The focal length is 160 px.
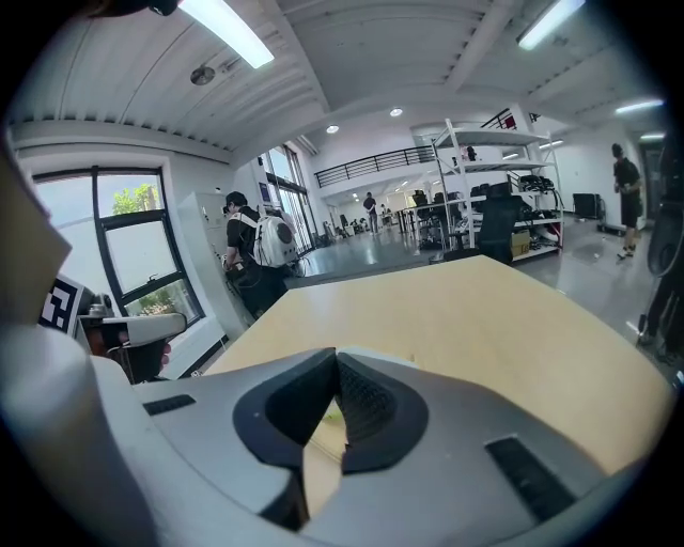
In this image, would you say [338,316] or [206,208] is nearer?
[338,316]

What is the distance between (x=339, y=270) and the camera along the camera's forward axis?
264.0 cm

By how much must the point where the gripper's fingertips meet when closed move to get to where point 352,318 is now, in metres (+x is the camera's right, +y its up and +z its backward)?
(0.045, -0.084, -0.357)

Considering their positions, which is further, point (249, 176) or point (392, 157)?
point (392, 157)

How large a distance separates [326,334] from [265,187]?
3778mm

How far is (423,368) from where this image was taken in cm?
24.9

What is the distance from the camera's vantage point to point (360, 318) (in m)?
0.453

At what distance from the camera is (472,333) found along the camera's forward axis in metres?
0.273

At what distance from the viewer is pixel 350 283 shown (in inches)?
28.30

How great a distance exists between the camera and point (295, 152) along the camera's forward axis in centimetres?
489.9

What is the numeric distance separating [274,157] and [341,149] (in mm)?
2352

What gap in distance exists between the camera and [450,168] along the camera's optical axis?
1.557 meters

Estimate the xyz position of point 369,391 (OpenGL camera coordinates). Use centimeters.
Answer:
(1.7, -6.7, -7.8)

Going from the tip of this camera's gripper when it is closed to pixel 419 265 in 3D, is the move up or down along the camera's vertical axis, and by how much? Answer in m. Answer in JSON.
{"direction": "up", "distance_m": 0.152}

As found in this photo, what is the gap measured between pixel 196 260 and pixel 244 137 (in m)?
1.991

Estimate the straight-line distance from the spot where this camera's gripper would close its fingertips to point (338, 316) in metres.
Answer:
0.398

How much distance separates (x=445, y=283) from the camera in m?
0.493

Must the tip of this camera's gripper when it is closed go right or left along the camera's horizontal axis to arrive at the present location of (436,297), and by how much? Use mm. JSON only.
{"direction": "right", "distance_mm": 298}

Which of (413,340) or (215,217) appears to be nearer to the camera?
(413,340)

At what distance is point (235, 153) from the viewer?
208.4 centimetres

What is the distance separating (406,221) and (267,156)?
14.322ft

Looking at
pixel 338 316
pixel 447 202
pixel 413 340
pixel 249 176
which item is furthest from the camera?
pixel 249 176

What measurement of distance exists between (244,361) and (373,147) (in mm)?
6403

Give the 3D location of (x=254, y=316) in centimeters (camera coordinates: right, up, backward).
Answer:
(-96.0, -50.7, -169.3)

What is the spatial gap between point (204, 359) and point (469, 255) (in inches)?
124.02

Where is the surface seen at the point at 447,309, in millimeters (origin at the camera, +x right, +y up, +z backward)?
(285, -97, -376)

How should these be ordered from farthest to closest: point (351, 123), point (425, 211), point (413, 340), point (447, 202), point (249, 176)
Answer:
point (351, 123) → point (425, 211) → point (249, 176) → point (447, 202) → point (413, 340)
